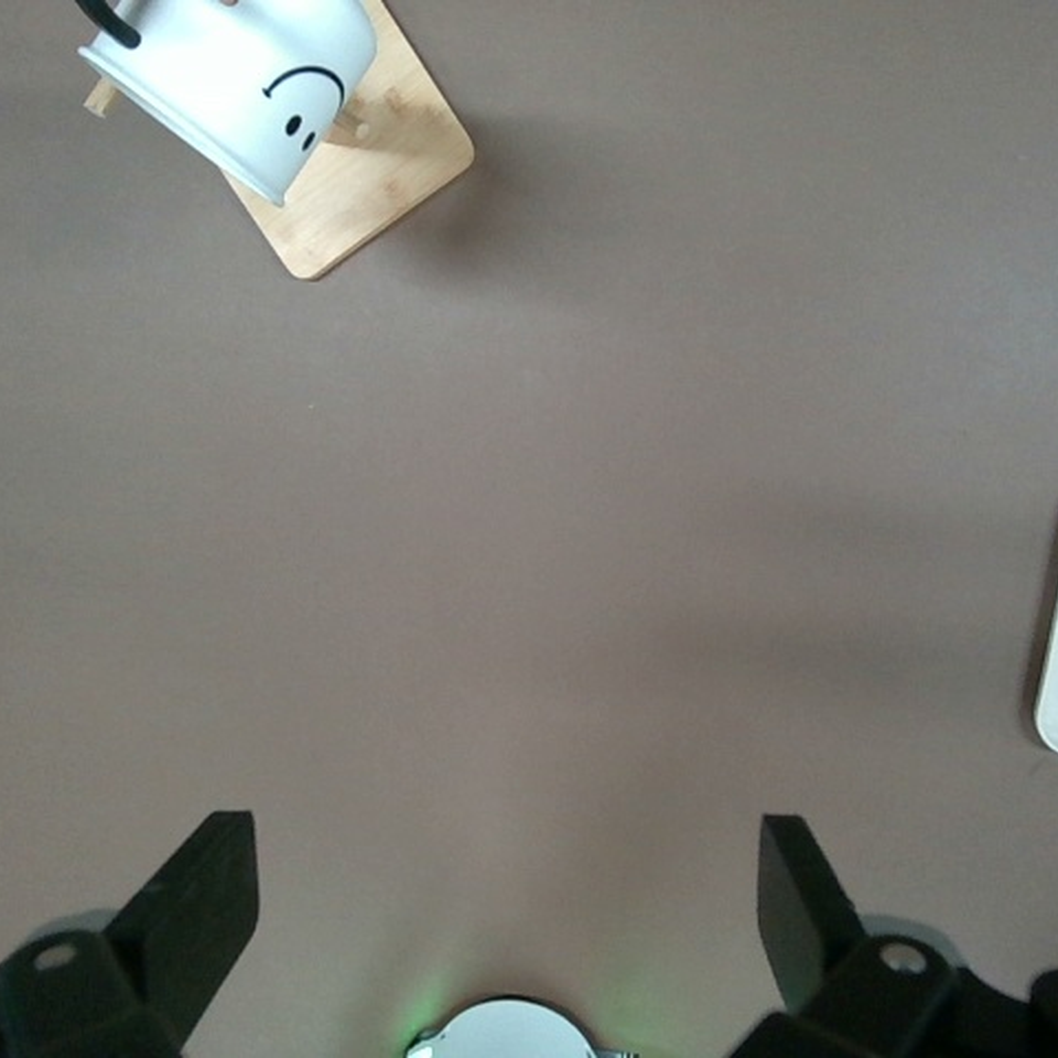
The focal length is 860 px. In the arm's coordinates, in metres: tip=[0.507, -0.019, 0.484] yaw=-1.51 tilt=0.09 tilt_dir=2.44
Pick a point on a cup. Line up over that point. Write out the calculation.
Cup: at (250, 78)
Going straight down, the gripper lands at: (589, 520)
Offset right in the picture: about -0.121 m
Offset up in the picture: about 0.218 m
Picture right, in the arm's axes = (cos(yaw), sin(yaw)) = (cos(-1.51), sin(-1.51)) = (0.061, -0.998)
Picture up, in the arm's axes = (-sin(yaw), cos(yaw)) = (0.998, 0.061)
Move = offset right * picture right + offset up * picture up = -0.121 * (0.061, -0.998) + 0.218 * (0.998, 0.061) = (0.210, 0.134) m
New position = tip + move = (0.507, -0.019) + (0.210, 0.134) = (0.717, 0.115) m
Length of the move = sqrt(0.210^2 + 0.134^2) = 0.249 m
Lined up before the move (within 0.02 m)? 0.249 >= 0.02, so no
